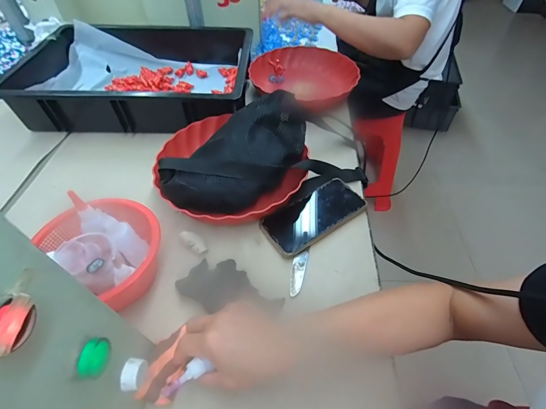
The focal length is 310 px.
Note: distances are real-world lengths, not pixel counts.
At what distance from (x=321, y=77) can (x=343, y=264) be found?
1.594 feet

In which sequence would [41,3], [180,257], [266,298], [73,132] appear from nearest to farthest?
[266,298] < [180,257] < [73,132] < [41,3]

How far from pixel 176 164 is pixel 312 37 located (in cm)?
66.0

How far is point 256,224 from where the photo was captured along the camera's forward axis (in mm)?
463

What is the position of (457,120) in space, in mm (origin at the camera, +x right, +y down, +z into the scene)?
(1064, -484, 1703)

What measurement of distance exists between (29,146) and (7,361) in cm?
58.8

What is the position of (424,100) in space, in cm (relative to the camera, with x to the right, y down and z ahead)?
(75.4, -51.3, 147.5)

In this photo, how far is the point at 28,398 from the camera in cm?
18.8

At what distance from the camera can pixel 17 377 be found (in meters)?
0.180

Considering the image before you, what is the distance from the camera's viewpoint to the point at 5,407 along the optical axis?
174 millimetres

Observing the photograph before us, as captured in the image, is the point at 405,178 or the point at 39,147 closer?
the point at 39,147

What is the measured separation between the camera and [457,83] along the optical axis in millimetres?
1404

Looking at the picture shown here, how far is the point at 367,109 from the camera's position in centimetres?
100.1

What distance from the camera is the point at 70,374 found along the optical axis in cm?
22.0

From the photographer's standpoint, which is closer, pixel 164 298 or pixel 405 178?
pixel 164 298

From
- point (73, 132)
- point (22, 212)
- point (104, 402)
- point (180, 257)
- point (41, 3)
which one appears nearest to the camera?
point (104, 402)

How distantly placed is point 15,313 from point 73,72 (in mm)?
724

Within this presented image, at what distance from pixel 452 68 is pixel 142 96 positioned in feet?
4.548

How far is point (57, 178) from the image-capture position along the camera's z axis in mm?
554

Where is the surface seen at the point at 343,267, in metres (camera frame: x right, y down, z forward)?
(0.100, 0.088, 0.422)

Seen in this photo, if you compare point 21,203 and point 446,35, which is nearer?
point 21,203

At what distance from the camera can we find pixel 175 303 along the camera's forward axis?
397 mm

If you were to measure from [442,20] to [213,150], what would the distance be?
2.401 feet
